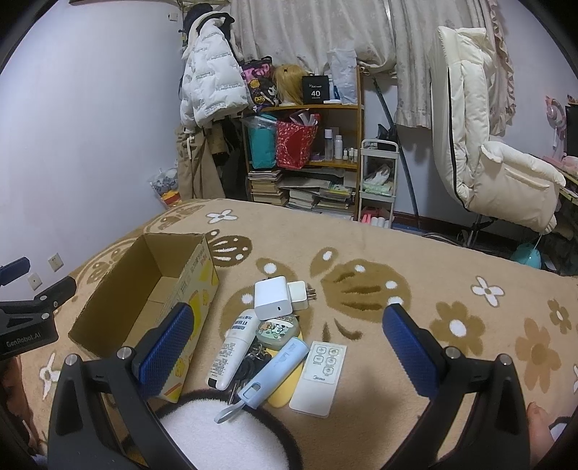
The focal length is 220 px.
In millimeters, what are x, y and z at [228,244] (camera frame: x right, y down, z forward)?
(-136, 10, 499)

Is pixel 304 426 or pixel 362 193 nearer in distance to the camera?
pixel 304 426

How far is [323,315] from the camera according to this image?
33.1 cm

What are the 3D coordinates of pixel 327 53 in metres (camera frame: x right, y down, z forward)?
(0.200, -0.954, 0.826)

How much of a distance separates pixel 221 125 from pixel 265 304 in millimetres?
1285

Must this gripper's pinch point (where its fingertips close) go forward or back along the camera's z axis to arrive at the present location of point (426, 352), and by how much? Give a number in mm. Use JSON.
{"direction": "back", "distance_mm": 66}

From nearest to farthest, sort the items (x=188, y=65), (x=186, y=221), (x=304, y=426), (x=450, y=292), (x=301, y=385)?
(x=304, y=426) < (x=301, y=385) < (x=450, y=292) < (x=186, y=221) < (x=188, y=65)

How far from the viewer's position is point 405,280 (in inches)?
14.38

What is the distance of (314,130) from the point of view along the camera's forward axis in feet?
3.331

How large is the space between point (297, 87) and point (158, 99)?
0.947 meters

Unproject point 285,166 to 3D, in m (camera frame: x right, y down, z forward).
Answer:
(-0.010, -0.388, 1.123)

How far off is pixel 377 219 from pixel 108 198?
161.3 centimetres

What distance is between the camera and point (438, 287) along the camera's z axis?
0.340 metres

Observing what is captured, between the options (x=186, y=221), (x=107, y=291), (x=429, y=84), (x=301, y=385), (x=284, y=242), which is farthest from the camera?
(x=429, y=84)

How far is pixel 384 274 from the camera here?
1.267ft

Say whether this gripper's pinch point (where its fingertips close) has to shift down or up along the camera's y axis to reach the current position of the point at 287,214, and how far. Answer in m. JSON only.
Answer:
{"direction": "up", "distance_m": 0.107}

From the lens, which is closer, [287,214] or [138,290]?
[138,290]

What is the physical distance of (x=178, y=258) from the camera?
0.368 m

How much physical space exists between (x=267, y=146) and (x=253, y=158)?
4.75 inches

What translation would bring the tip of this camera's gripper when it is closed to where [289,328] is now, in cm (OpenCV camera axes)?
(0.1, 8.2, 15.5)

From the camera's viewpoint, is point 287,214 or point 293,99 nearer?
point 287,214

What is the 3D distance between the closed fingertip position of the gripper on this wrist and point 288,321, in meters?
0.181

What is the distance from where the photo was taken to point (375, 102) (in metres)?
1.056

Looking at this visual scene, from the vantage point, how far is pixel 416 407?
18.0 cm

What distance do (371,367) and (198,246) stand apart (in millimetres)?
298

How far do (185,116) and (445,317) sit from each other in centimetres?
137.2

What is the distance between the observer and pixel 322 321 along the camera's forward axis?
0.320 metres
